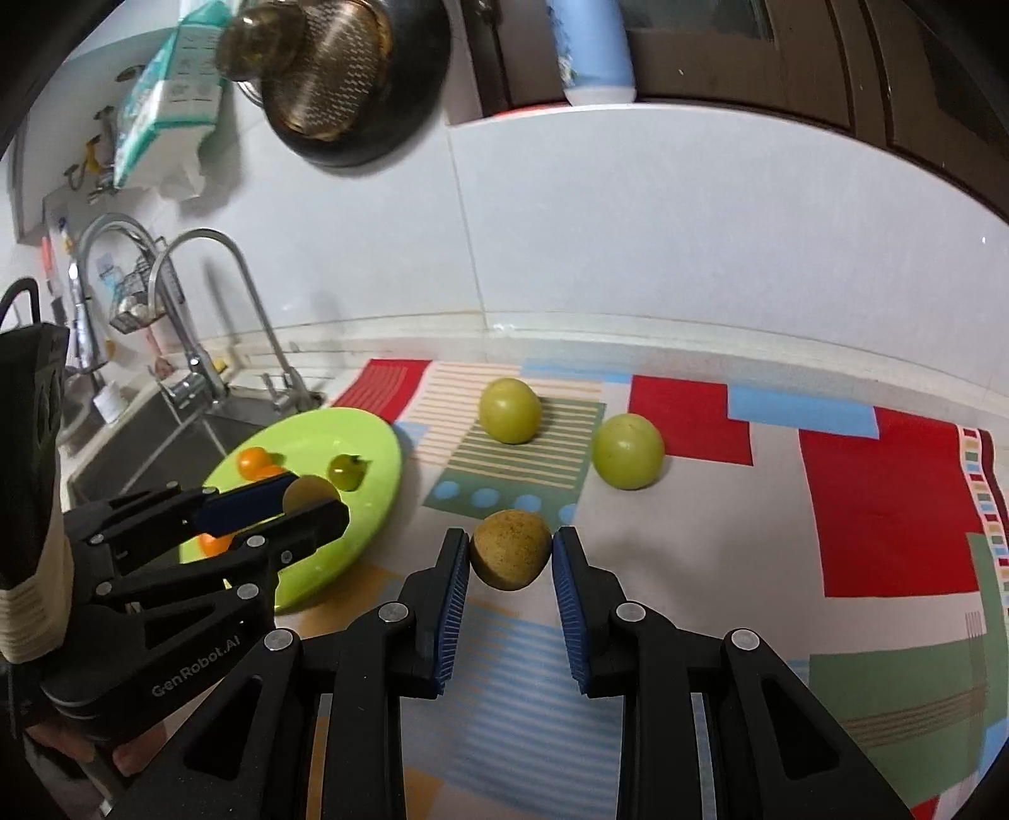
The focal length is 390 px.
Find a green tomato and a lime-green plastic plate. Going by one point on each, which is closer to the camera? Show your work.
Green tomato: pixel (629, 451), depth ≈ 23.2 cm
Lime-green plastic plate: pixel (306, 442), depth ≈ 33.4 cm
Compare the depths: 23.2 < 33.4
Answer: green tomato
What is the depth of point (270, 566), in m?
0.11
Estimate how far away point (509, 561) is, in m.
0.11
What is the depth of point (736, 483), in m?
0.24
